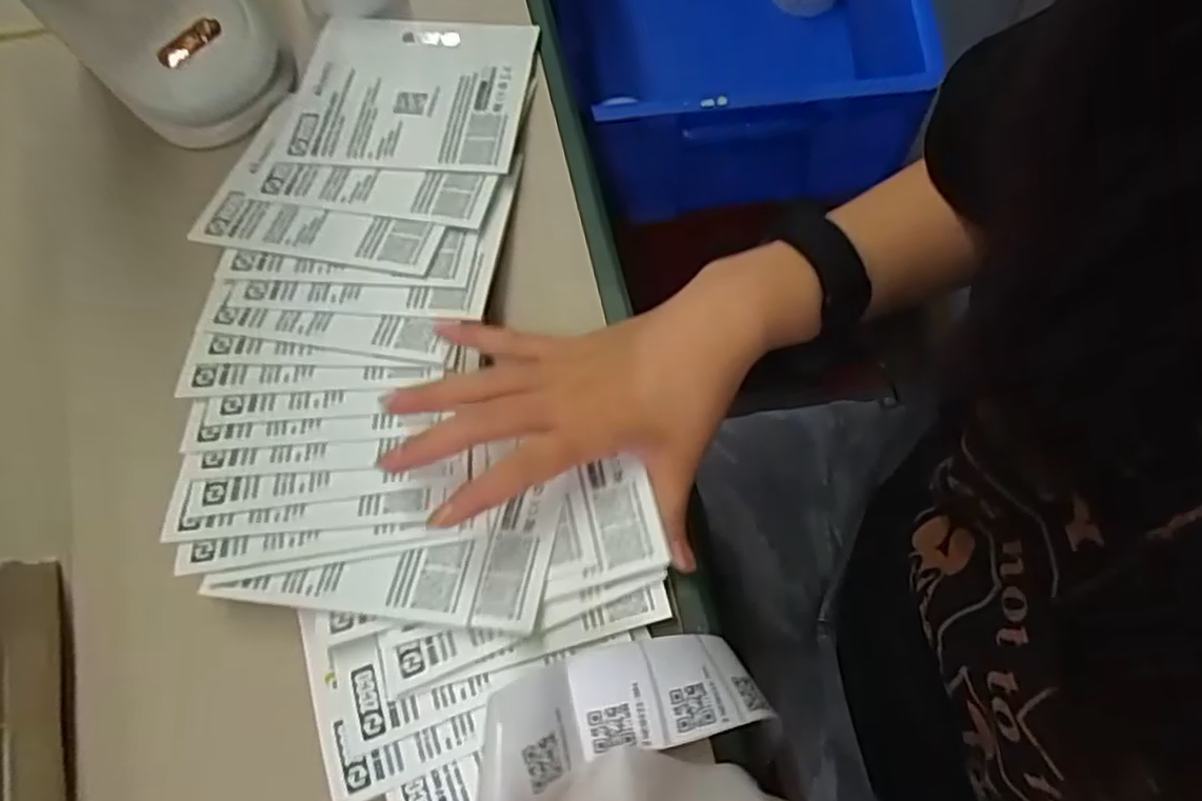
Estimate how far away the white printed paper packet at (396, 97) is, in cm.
38.7
